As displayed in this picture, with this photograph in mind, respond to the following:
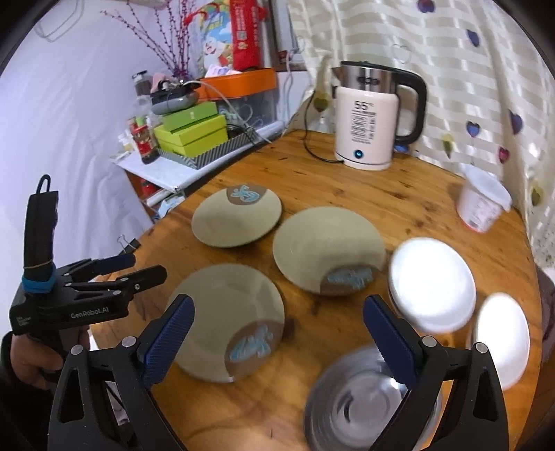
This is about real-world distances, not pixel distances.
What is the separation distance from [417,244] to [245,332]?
8.56 inches

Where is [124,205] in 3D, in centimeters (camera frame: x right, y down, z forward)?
(-83.7, -16.8, 94.7)

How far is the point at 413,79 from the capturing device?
0.27 meters

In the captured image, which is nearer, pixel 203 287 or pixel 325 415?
pixel 325 415

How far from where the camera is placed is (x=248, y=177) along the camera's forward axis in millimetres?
445

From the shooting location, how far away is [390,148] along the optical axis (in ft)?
1.31

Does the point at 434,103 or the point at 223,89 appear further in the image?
the point at 223,89

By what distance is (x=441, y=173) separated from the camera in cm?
41.3

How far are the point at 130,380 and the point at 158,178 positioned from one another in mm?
600

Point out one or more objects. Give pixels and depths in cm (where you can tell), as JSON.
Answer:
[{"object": "round wooden table", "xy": [347, 194], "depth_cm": 37.2}, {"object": "white electric kettle", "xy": [368, 128], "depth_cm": 36.3}, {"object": "cluttered shelf", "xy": [167, 173], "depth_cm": 53.1}, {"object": "white plastic tub", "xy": [482, 205]}, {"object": "binder clip", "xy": [127, 245]}, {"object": "steel bowl", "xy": [357, 399], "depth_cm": 15.4}]

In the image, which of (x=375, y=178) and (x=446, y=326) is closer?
(x=446, y=326)

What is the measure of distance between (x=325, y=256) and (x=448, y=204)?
30.8 cm

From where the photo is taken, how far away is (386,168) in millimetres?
431

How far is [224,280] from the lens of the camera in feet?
0.86

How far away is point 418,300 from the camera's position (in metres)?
0.17

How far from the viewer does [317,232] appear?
0.990 feet

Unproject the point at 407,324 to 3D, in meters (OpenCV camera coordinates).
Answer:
(0.058, 0.039, 0.076)

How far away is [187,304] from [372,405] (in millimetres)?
199
